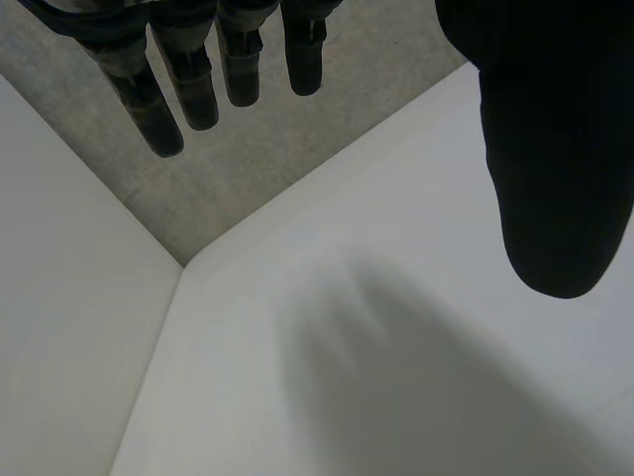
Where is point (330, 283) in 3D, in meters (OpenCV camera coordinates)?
(0.010, 0.035, 0.325)

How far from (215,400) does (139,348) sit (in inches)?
6.93

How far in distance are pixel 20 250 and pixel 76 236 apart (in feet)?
0.283

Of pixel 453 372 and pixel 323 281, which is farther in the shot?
pixel 323 281

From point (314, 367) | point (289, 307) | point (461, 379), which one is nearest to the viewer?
point (461, 379)

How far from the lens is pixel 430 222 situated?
311mm

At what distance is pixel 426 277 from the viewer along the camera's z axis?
262 millimetres

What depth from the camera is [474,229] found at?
274 mm

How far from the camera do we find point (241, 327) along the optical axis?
356mm

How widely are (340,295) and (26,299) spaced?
0.890 feet

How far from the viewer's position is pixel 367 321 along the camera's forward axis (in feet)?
0.851

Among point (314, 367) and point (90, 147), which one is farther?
point (90, 147)

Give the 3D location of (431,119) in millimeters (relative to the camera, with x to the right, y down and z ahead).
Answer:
(145, -156, 496)

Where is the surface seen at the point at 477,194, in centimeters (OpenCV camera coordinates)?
(12.5, -3.6, 30.4)

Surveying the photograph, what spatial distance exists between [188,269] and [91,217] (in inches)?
6.63

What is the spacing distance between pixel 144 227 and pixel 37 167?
0.177 m

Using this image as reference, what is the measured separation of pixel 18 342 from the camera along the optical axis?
0.302m

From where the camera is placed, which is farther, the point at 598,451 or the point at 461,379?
the point at 461,379

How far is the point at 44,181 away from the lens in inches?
17.88

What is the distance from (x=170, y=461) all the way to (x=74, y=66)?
1.753ft

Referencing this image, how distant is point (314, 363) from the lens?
0.257 meters

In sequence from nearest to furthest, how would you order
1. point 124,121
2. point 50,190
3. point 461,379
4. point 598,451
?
point 598,451
point 461,379
point 50,190
point 124,121

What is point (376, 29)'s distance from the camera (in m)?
0.581
